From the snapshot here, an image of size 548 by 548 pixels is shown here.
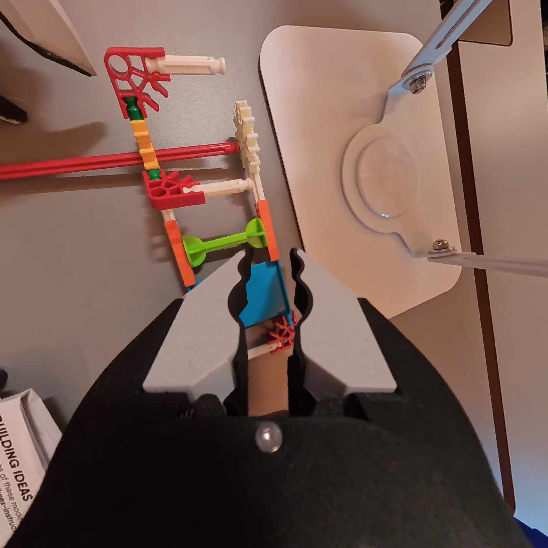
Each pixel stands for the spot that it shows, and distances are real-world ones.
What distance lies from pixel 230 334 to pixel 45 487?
49 mm

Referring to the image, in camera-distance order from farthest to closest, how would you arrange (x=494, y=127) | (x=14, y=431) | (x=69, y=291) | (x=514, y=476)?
(x=514, y=476) > (x=494, y=127) > (x=69, y=291) > (x=14, y=431)

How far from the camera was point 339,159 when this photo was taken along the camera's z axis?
0.595ft

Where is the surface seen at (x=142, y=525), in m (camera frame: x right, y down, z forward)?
(-0.022, 0.041, 0.038)

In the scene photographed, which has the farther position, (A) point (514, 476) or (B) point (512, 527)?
(A) point (514, 476)

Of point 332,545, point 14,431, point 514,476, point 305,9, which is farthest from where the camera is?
point 514,476

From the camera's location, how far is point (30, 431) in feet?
0.325

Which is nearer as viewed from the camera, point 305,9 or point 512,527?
point 512,527

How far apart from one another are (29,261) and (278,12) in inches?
8.63

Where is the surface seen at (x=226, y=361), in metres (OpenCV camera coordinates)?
(-0.014, 0.026, 0.069)

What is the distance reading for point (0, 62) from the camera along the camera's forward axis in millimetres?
112

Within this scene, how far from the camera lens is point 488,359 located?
265mm

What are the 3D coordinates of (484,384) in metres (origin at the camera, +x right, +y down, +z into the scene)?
(0.232, 0.122, 0.263)

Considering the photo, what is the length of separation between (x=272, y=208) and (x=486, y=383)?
1.008 ft

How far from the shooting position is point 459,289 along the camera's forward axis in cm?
24.3

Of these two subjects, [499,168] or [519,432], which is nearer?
[499,168]

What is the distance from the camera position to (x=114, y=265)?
0.132m

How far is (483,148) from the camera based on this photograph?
25.0cm

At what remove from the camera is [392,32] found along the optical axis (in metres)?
0.199

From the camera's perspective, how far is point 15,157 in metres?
0.115

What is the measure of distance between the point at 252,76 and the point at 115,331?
7.18 inches

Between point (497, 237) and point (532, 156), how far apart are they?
0.117 metres
